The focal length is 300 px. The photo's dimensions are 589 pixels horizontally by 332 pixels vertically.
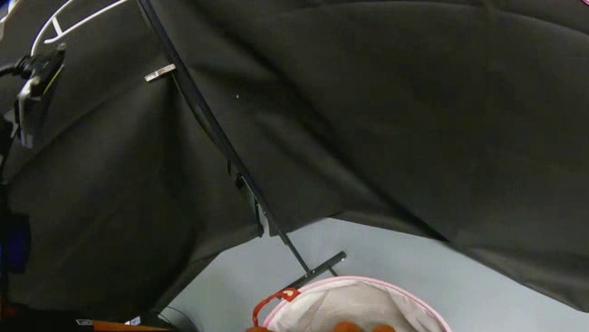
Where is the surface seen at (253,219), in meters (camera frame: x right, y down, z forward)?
(-0.192, 0.270, 1.299)

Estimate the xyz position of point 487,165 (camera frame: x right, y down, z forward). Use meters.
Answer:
(0.437, -0.026, 0.559)

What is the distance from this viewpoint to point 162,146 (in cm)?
98.0

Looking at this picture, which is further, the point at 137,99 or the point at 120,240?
the point at 120,240

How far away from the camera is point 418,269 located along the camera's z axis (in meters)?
0.963

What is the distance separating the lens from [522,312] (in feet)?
2.175

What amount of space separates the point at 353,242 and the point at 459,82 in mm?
903

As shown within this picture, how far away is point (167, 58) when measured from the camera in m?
0.807

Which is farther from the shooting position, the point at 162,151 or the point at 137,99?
the point at 162,151

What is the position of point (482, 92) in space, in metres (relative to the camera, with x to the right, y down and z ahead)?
(0.343, -0.185, 0.453)

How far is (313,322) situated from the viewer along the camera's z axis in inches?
21.46

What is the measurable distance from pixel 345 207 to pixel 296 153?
0.343 metres

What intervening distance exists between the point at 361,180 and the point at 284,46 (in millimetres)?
553

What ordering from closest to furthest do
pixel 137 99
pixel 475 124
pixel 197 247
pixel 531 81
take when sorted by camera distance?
1. pixel 531 81
2. pixel 475 124
3. pixel 137 99
4. pixel 197 247

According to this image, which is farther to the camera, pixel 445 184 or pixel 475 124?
pixel 445 184

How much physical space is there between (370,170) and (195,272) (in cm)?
106.5

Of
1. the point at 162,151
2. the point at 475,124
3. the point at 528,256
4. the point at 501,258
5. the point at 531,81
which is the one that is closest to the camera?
the point at 531,81

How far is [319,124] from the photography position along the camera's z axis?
84.5 cm

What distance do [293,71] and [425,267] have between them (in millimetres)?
905

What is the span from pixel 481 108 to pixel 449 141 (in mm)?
137

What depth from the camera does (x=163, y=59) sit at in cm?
80.3

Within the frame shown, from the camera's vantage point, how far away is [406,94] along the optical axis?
58.1 cm

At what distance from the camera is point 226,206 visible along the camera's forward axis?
1.221 metres
